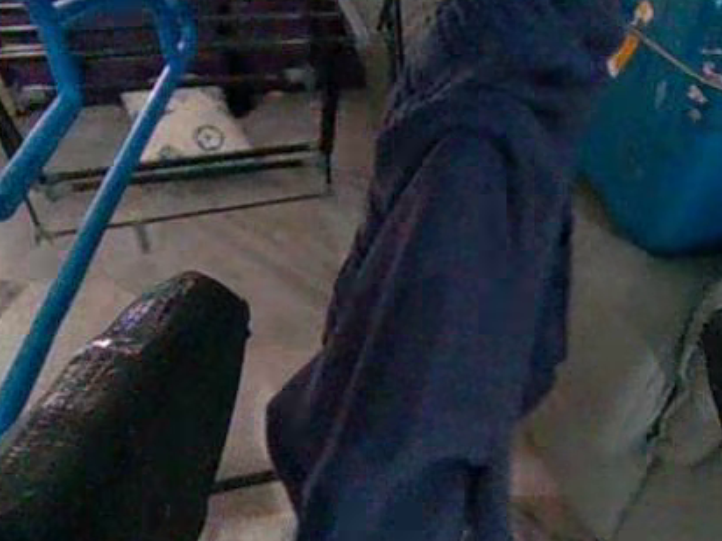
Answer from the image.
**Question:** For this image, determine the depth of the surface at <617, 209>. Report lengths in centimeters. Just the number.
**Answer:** 65.2

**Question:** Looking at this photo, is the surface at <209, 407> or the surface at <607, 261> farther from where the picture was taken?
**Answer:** surface at <607, 261>

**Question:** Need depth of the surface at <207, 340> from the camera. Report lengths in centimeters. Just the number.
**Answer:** 8.9

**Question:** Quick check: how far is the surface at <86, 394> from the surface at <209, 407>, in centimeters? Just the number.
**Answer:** 2.1

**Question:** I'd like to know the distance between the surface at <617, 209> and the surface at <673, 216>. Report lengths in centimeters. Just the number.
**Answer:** 7.7

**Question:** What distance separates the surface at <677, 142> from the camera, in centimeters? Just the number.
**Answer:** 55.6

